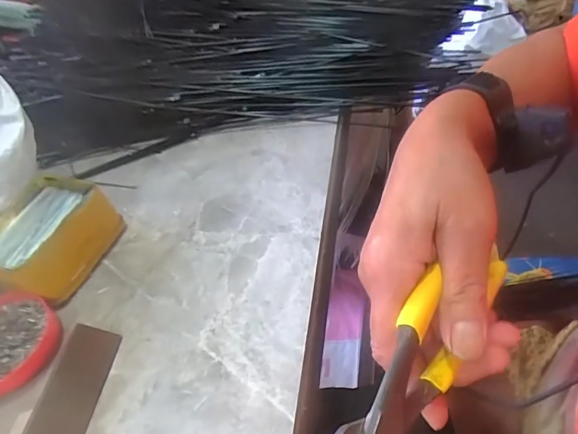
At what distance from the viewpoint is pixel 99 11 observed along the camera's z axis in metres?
0.66

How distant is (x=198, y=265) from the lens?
0.45 metres

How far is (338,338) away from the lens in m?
1.24

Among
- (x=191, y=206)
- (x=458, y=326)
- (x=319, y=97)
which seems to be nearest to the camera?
(x=458, y=326)

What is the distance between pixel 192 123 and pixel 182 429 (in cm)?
37.1

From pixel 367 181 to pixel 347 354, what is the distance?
19.26 inches

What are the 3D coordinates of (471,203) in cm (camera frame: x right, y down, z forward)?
(8.6, -0.7, 20.5)

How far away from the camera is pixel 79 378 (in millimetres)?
373

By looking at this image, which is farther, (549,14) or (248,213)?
(549,14)

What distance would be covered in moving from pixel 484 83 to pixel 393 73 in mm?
279

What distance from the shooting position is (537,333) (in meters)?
0.46

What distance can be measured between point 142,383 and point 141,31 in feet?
1.54

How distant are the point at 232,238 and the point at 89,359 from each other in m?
0.16

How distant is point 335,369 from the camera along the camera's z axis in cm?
112.9

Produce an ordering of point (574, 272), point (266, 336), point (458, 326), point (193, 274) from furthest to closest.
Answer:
point (574, 272) → point (193, 274) → point (266, 336) → point (458, 326)

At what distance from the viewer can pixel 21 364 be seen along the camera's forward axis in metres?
0.40

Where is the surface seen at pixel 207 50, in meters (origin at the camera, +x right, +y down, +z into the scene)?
(-0.101, -0.214, 0.629)

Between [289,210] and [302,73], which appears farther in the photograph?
[302,73]

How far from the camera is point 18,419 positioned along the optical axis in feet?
1.23

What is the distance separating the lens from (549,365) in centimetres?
40.5

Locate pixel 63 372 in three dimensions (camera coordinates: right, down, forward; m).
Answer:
(-0.169, 0.119, 0.370)

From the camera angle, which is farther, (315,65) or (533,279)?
(533,279)

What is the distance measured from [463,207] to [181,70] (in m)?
0.50
